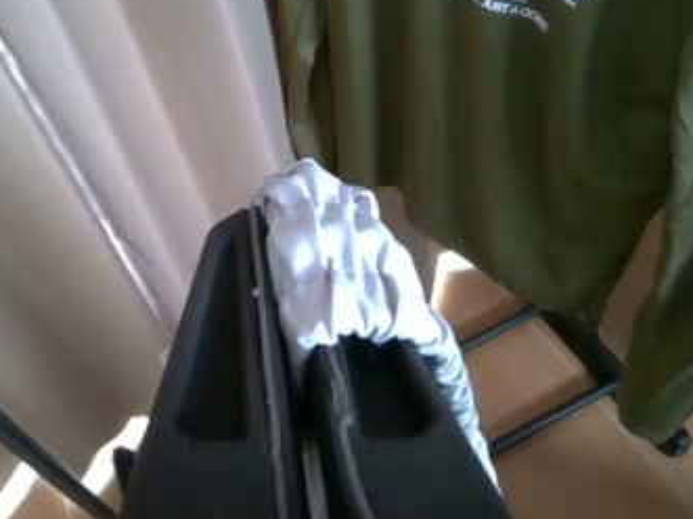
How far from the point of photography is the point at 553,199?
707 mm

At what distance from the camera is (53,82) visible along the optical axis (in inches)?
24.18

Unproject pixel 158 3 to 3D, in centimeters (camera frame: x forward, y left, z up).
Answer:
(61.3, 17.5, 23.8)

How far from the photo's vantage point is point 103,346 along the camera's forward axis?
0.924 m

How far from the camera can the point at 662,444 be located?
1.115m

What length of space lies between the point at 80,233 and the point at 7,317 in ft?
0.508

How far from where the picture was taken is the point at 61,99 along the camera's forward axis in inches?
24.81

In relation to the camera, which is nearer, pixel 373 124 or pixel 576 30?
pixel 576 30

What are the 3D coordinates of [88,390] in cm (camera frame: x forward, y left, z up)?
(98.0, 38.9, -19.8)

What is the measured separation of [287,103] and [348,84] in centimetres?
7.3

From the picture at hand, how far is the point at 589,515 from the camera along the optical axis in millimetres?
1077

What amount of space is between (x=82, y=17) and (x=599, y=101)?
0.446 m

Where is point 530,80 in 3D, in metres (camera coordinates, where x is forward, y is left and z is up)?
(0.642, -0.156, 0.158)

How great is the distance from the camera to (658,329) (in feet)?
2.248

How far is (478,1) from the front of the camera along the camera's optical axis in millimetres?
626

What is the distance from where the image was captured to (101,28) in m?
0.601

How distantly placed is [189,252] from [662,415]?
1.815 feet

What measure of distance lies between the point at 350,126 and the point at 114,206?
28.3cm

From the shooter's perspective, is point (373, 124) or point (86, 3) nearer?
point (86, 3)

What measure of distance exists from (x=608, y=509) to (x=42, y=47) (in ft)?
3.248
